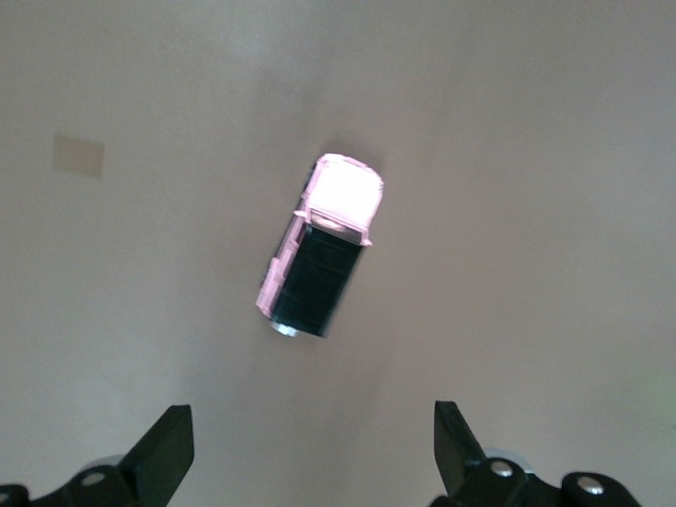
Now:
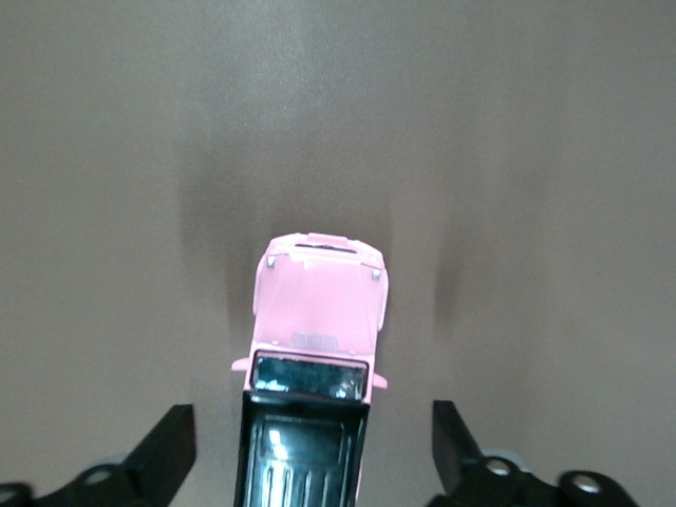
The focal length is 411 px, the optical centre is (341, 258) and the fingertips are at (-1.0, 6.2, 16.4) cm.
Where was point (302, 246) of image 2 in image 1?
[344, 161]
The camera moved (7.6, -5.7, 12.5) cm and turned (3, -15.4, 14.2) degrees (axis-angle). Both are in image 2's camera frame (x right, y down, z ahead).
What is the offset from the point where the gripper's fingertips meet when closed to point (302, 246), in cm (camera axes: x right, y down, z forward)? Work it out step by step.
Match in image 1: (344, 161)
Lens distortion: small
With the camera's turn undone = (344, 161) rotated by (-3, 15.4, -14.2) degrees = (433, 169)
Disparity in x = 433 − 302 = 131 px
Pixels from centre = 433 − 341 = 92 px
Depth = (focal length × move right − pixels from centre × move ahead) ÷ disparity = (411 × 7.6 − 92 × 12.5) ÷ 131 = (3123.6 − 1150) ÷ 131 = 1973.6 ÷ 131 = 15.1 cm
Right of the camera = (x − centre x) × depth ÷ focal length = (302 − 341) × 15.1 ÷ 411 = -1.4 cm
Down from the camera = (y − centre y) × depth ÷ focal length = (246 − 258) × 15.1 ÷ 411 = -0.4 cm
Offset = (right, down, depth) − fingertips = (-1.4, -0.4, 15.1) − (-1.0, 6.2, 16.4) = (-0.4, -6.6, -1.3) cm
Would the fingertips close on that exact spot? no
